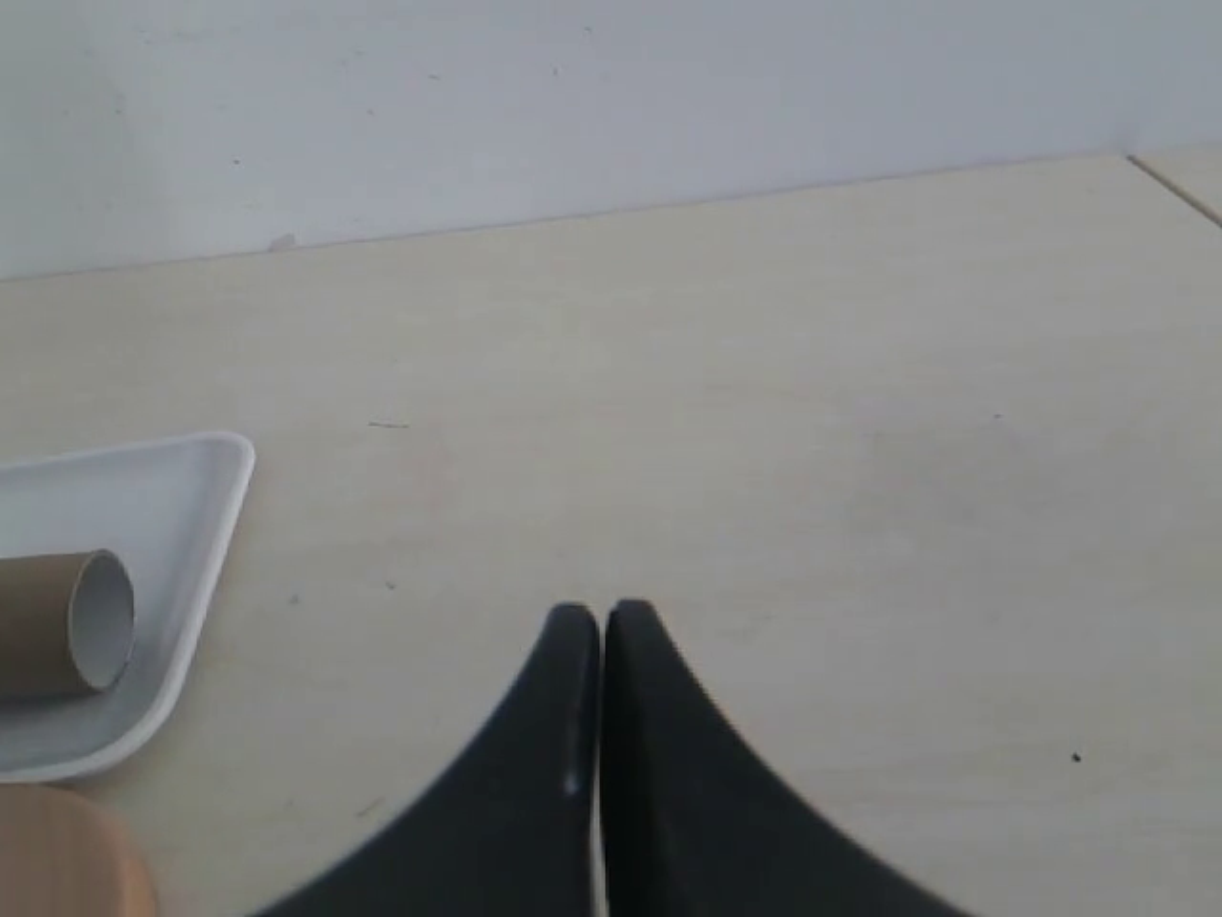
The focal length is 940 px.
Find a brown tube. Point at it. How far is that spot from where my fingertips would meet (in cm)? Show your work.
Where the fingertips would meet: pixel (603, 670), depth ≈ 12.0 cm
Brown tube: pixel (65, 602), depth ≈ 32.5 cm
Forward = object depth - fingertip depth = 32.5 - 12.0 = 20.5 cm
Right of the fingertips ≈ -18.5 cm
Down from the fingertips ≈ 3.1 cm
Total distance = sqrt(forward^2 + right^2 + down^2) = sqrt(20.5^2 + (-18.5)^2 + 3.1^2) = 27.8 cm
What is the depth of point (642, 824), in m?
0.074
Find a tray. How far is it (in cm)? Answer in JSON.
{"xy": [159, 501], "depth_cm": 44.1}
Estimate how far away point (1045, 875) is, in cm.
25.9
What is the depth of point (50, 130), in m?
0.624
